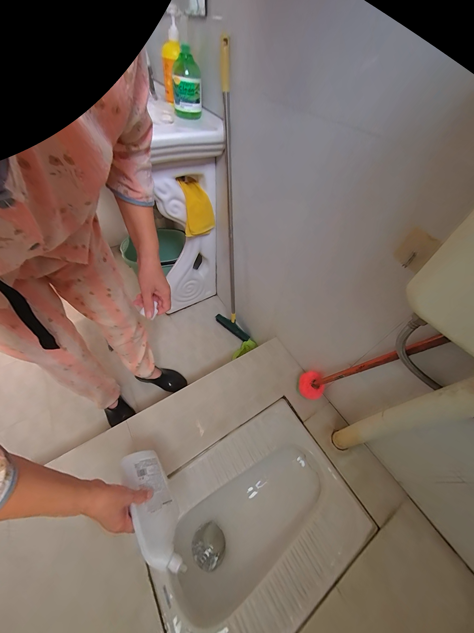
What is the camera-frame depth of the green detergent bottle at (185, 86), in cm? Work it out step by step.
Edges: (185, 43), (188, 119)
Real span across the line of sight: about 22.3 cm
Span in the image = sqrt((188 - 185)^2 + (119 - 43)^2) = 76 px
Focal length: about 220 px
Depth = focal length * real span / span in the image = 220 * 22.3 / 76 = 64.6 cm
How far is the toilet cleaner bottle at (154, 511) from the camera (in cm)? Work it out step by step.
Edges: (141, 451), (168, 571)
Real span across the line of sight: about 24.8 cm
Span in the image = sqrt((168 - 141)^2 + (571 - 451)^2) = 123 px
Depth = focal length * real span / span in the image = 220 * 24.8 / 123 = 44.4 cm
